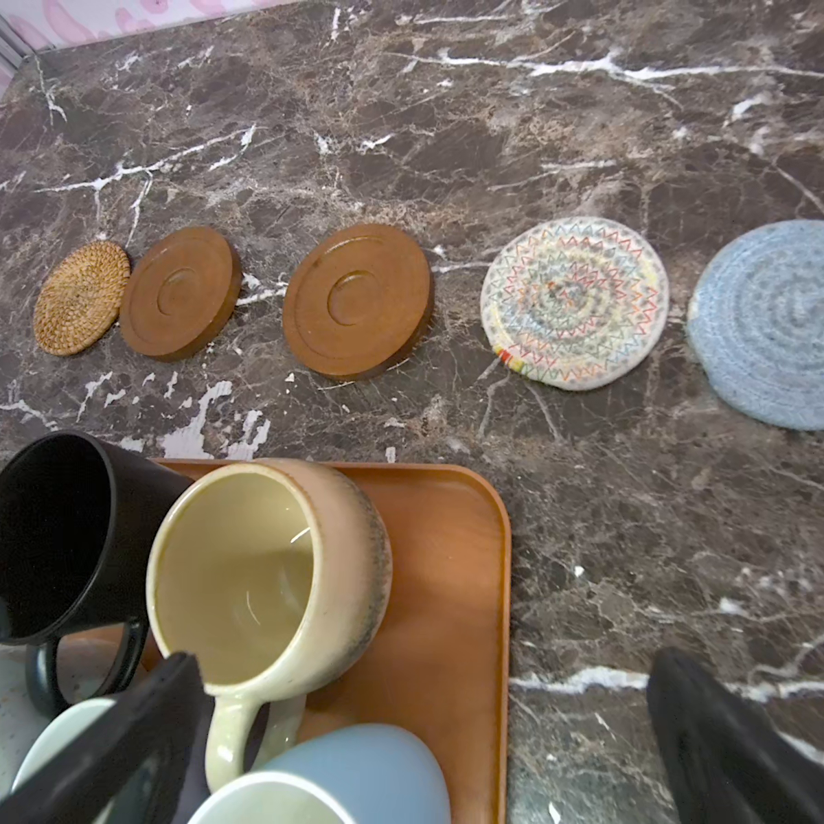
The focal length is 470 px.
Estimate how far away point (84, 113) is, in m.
0.515
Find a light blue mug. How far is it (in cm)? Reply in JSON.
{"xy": [364, 774], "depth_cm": 16.9}
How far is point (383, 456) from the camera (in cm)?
28.7
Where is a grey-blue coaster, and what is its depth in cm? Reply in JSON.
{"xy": [812, 313], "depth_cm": 23.3}
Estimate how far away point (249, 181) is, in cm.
39.9
